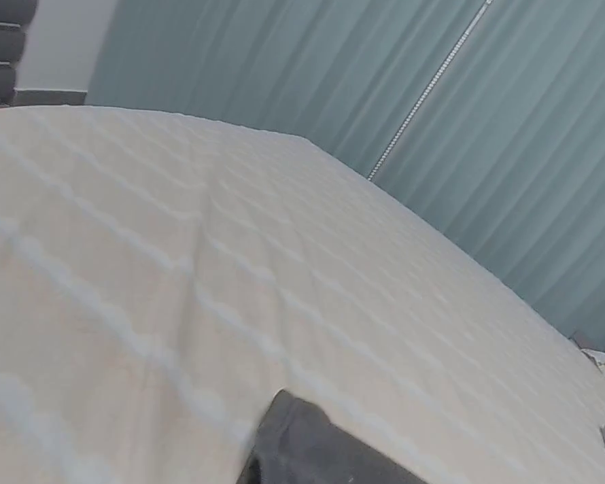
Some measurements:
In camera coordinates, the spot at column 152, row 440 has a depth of 14 cm.
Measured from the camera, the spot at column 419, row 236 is 95 cm away.
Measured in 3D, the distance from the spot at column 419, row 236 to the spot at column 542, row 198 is 89 cm.
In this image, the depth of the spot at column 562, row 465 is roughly 32 cm.
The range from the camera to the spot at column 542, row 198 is 141 cm.
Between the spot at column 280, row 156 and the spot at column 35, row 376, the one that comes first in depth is the spot at column 35, row 376.
